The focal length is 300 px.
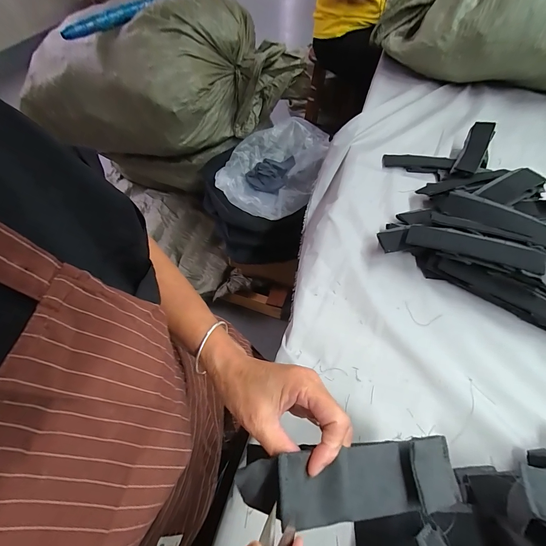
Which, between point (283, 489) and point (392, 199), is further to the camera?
point (392, 199)

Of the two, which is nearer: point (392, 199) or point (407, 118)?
point (392, 199)

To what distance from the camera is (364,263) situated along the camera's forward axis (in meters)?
0.514

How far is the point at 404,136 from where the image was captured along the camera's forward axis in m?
0.713

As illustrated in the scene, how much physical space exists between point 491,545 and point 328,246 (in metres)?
0.410

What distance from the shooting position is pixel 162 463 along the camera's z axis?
22.0cm

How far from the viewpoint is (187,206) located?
1535 millimetres

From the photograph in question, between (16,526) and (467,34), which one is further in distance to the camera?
(467,34)

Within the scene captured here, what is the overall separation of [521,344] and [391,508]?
34.5 centimetres

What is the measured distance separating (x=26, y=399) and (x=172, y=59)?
106.8 centimetres

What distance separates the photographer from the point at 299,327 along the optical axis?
44.3cm

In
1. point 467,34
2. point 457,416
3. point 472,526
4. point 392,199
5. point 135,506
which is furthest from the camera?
point 467,34

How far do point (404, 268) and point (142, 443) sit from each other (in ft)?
1.484

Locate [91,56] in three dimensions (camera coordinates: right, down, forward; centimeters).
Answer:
(-55.0, -65.6, 91.0)

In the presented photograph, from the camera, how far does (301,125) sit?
1.065 meters

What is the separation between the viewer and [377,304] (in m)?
0.467

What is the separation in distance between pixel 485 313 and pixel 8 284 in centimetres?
55.3

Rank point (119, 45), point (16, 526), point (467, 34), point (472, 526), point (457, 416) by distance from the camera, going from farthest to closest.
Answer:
point (119, 45)
point (467, 34)
point (457, 416)
point (472, 526)
point (16, 526)

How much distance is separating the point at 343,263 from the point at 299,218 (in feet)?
1.371

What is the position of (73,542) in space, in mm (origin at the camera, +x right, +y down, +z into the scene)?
(-115, 155, 173)

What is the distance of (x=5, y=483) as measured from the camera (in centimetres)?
15.5

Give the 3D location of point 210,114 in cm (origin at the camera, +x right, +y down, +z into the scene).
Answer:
(-22.3, -56.7, 107.3)

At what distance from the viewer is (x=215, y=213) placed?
3.334 ft
